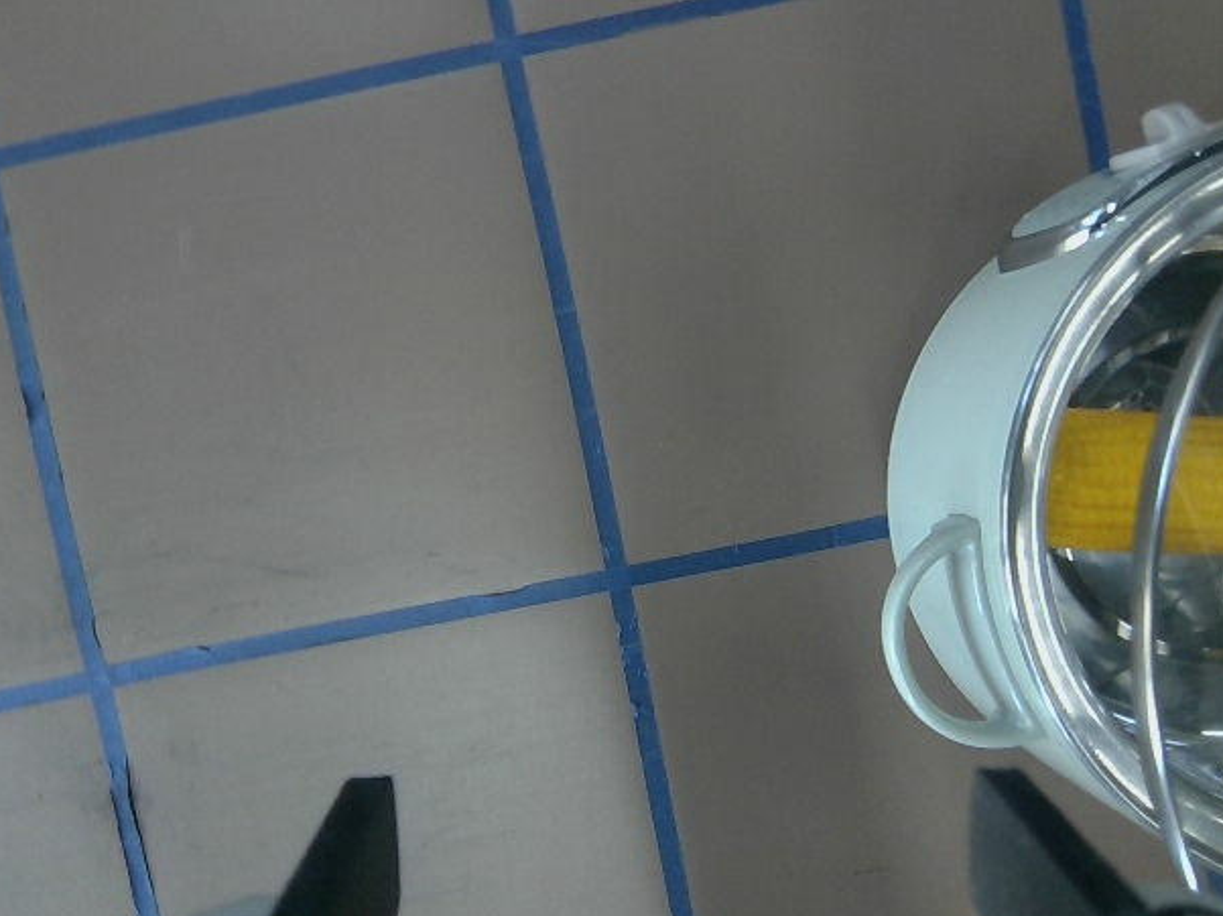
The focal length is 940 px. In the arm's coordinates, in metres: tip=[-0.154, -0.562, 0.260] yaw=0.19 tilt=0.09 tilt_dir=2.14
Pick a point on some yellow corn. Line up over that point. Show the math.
Yellow corn: pixel (1100, 453)
Where the gripper would land: (650, 571)
Offset right in the image ≈ 0.153 m
Offset up in the image ≈ 0.052 m
Image right, in the arm's axes = (cos(yaw), sin(yaw)) = (cos(0.19), sin(0.19)) = (0.982, 0.189)
Image up, in the arm's axes = (-sin(yaw), cos(yaw)) = (-0.189, 0.982)
Move = offset right × image right + offset up × image up = 0.153 × (0.982, 0.189) + 0.052 × (-0.189, 0.982) = (0.140, 0.080) m
New position = tip + move = (-0.154, -0.562) + (0.140, 0.080) = (-0.014, -0.482) m
Length of the move = √(0.140² + 0.080²) = 0.161 m
Lined up before the move (within 0.02 m)? 0.161 ≥ 0.02, so no
